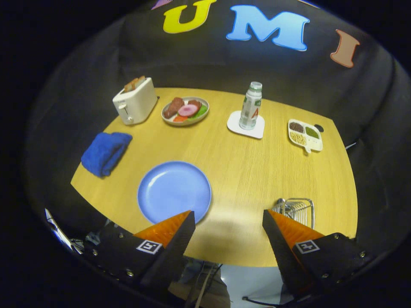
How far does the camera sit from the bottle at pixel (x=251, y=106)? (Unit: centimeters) Roughly 39.1 centimeters.
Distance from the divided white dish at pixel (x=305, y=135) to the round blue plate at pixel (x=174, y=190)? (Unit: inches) Roughly 20.3 inches.
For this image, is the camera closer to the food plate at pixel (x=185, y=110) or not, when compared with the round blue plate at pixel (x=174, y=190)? No.
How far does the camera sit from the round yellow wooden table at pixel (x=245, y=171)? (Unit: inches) Roughly 15.5 inches.
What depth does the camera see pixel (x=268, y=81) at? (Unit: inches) Roughly 20.9 inches.
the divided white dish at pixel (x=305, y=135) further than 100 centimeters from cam No.
